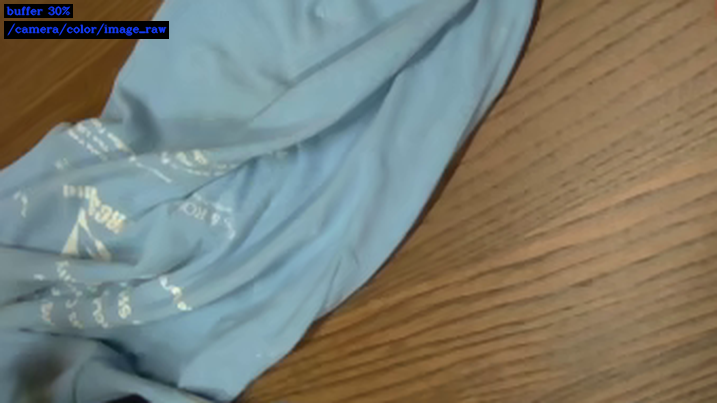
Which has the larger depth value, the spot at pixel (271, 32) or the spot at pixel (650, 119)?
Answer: The spot at pixel (271, 32).
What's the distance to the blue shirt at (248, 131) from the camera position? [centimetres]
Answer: 38.1 cm.
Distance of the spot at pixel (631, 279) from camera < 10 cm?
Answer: No.
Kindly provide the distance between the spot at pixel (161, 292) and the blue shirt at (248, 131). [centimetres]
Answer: 11.3 cm.
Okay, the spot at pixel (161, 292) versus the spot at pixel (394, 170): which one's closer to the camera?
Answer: The spot at pixel (394, 170).
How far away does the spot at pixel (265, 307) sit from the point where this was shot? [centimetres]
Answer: 39.7 cm.
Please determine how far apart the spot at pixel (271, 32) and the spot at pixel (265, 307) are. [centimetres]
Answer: 15.2 cm.
